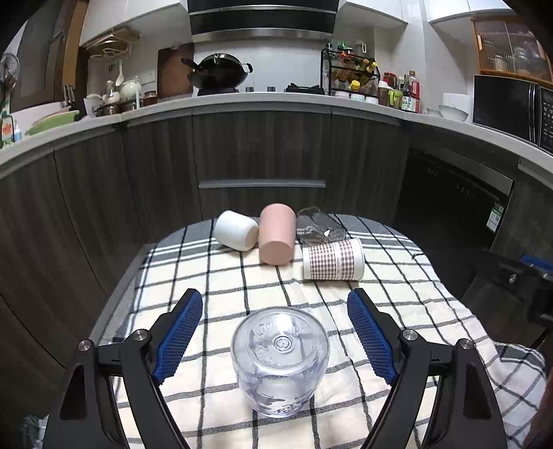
(1) Say how far the surface at x=266, y=226 is from the short white cup @ x=235, y=229.
Solution: approx. 6 centimeters
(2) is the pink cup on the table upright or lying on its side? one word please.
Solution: upright
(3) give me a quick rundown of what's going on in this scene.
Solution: a gripper with two blue-padded fingers is reaching over a table covered with a white and dark checked cloth, with several cups and glasses on it. behind the table there's a curved kitchen counter with dark wood-look cabinets. the counter holds cookware, bottles and a microwave.
(4) What is the direct line distance between the counter @ x=262, y=99 and the matte pink tumbler @ x=275, y=238?
Solution: approx. 68 centimeters
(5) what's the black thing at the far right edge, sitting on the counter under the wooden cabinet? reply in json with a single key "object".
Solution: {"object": "microwave"}
(6) Order the matte pink tumbler @ x=275, y=238 and the counter @ x=262, y=99 by distance to the camera: which is closest?
Solution: the matte pink tumbler
